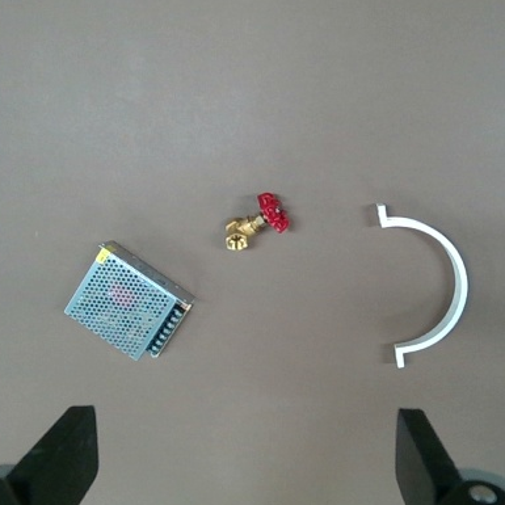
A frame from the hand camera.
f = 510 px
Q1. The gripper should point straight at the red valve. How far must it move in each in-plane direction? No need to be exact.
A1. right 0 cm / up 6 cm

